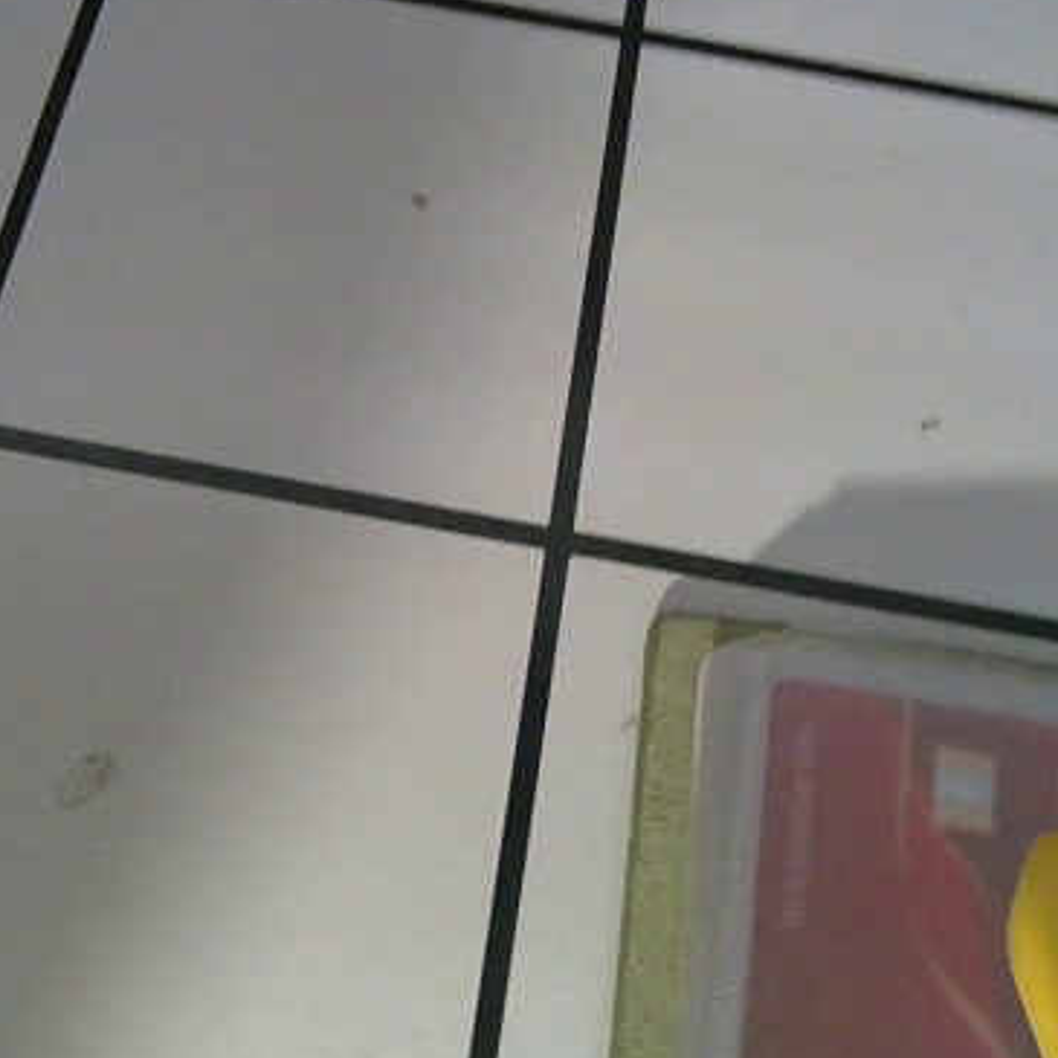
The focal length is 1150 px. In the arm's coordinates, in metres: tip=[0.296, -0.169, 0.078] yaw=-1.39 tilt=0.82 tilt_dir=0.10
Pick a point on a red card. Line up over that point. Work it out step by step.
Red card: at (900, 960)
Spot straight below the gripper: (402, 894)
Gap right in the image: about 0.066 m
Gap up in the image: about -0.009 m
Image right, in the arm's axes = (cos(yaw), sin(yaw)) = (cos(-1.39), sin(-1.39)) = (0.180, -0.984)
Image up, in the arm's axes = (-sin(yaw), cos(yaw)) = (0.984, 0.180)
Move = gap right * image right + gap up * image up = 0.066 * (0.180, -0.984) + (-0.009) * (0.984, 0.180) = (0.003, -0.067) m
Target = tip + move = (0.296, -0.169) + (0.003, -0.067) = (0.299, -0.236) m
Distance to move = sqrt(0.003^2 + (-0.067)^2) = 0.067 m
Already lined up (within 0.02 m)? 0.067 >= 0.02, so no
